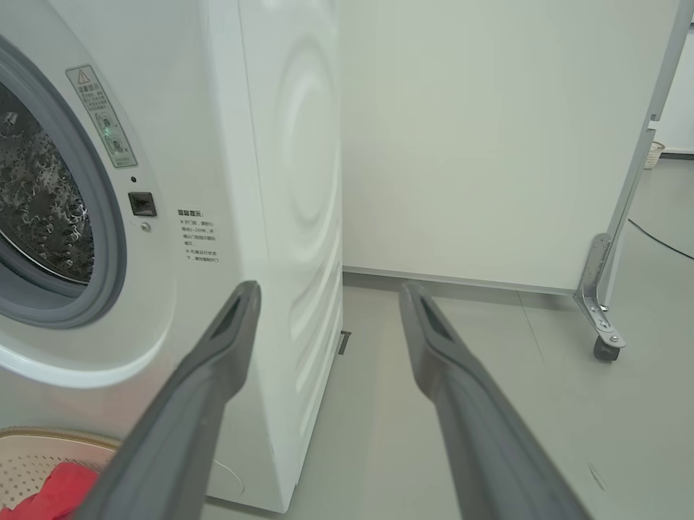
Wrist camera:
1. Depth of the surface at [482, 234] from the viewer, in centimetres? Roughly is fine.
91 cm from the camera.
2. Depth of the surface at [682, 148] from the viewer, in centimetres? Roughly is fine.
276 cm from the camera.
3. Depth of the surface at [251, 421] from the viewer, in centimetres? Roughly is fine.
39 cm from the camera.
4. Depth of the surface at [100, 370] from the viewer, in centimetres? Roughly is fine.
41 cm from the camera.
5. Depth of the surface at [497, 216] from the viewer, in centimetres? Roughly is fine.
89 cm from the camera.
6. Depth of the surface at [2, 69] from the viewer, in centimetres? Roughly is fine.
26 cm from the camera.
